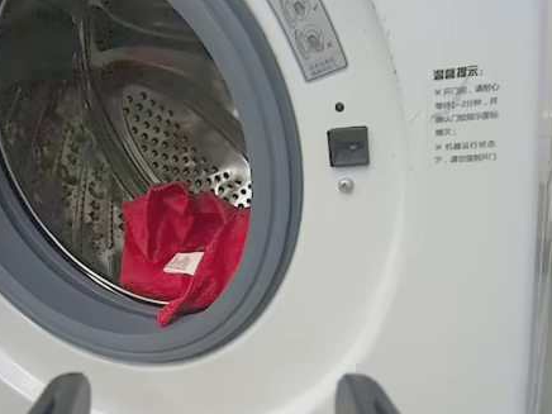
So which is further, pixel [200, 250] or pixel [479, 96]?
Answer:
pixel [200, 250]
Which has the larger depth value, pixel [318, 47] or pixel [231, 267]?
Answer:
pixel [231, 267]
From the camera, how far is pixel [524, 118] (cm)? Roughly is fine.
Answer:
29
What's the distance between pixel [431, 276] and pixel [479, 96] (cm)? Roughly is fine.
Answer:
9
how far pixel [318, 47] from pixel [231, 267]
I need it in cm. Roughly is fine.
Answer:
22
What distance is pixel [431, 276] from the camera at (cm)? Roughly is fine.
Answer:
34
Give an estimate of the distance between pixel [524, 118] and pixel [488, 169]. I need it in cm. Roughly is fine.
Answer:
3
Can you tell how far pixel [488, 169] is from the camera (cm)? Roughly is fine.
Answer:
31
